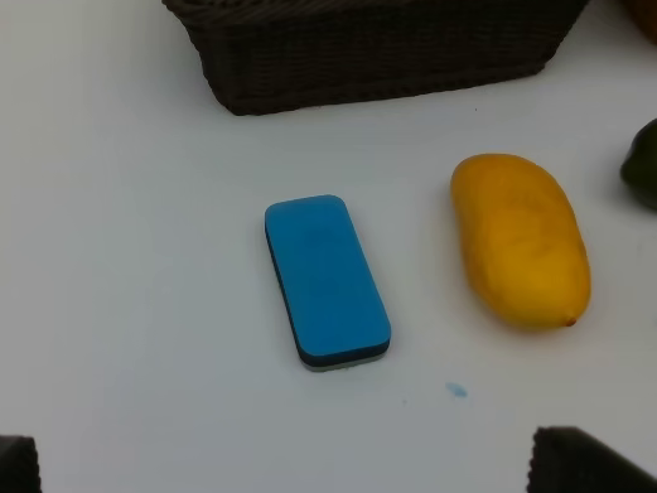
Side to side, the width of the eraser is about five centimetres.
